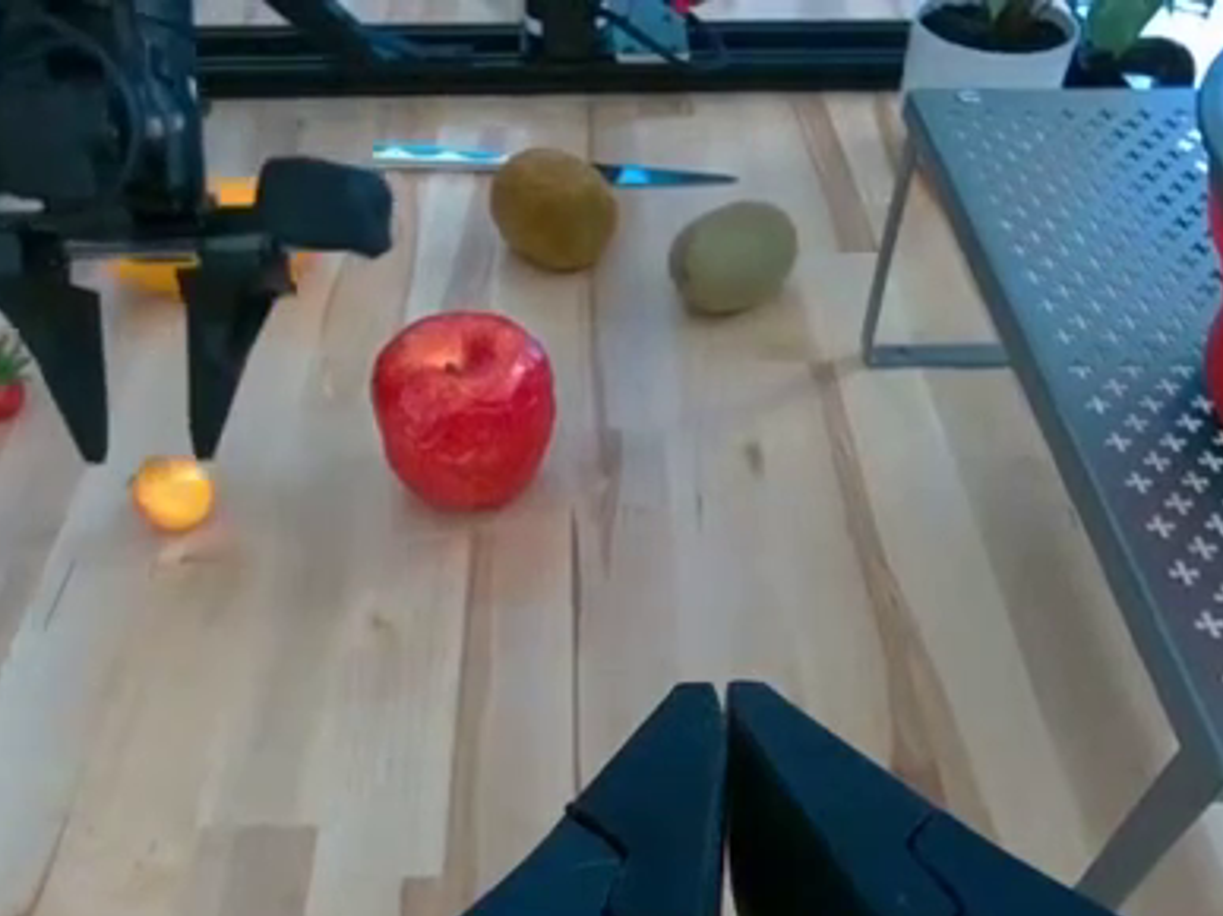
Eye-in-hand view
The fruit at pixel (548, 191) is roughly 7.0 cm across.
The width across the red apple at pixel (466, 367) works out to 7.0 cm.
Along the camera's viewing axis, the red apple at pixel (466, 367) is 40.7 cm out.
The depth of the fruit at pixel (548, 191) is 53.8 cm.
